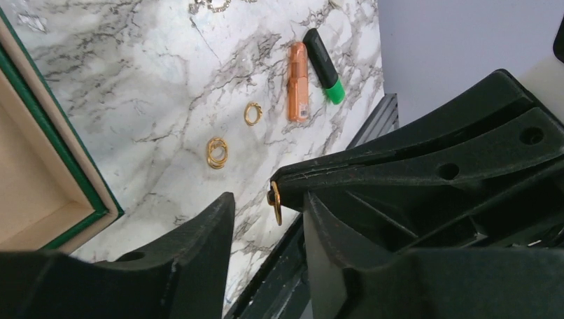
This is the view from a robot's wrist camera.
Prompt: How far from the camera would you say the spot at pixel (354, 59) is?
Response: About 466 millimetres

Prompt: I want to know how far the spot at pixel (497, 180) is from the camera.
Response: About 129 millimetres

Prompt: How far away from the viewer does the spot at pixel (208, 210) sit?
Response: About 115 millimetres

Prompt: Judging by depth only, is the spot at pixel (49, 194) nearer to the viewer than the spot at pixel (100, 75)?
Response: Yes

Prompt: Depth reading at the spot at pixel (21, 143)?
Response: About 119 millimetres

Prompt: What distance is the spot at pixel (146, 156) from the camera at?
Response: About 207 millimetres

